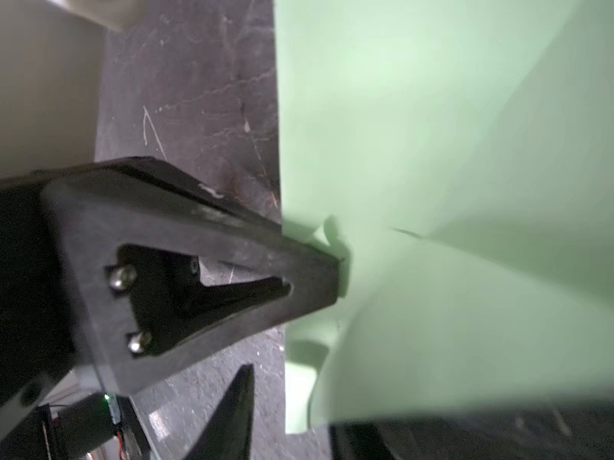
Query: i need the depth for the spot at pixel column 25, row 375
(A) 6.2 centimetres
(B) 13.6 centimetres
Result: A
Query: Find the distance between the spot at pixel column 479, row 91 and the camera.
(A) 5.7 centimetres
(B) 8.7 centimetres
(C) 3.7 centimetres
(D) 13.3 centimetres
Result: A
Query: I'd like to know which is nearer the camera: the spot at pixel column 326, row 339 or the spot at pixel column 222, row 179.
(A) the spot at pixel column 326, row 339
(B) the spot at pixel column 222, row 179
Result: A
